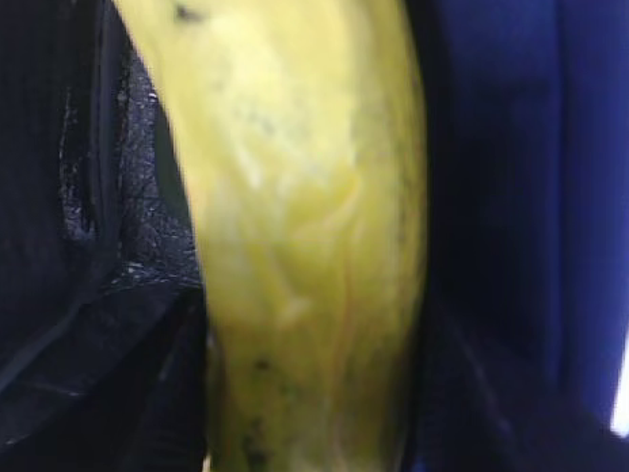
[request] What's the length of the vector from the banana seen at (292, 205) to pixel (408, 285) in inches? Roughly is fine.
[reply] 1in.
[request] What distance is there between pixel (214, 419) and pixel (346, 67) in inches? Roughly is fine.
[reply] 2in.
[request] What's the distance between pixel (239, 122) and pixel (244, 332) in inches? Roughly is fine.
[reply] 1in.
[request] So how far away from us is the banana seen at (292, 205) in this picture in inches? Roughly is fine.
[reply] 3in.
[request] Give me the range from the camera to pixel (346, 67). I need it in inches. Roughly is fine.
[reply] 3in.
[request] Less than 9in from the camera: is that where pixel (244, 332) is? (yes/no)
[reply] Yes.
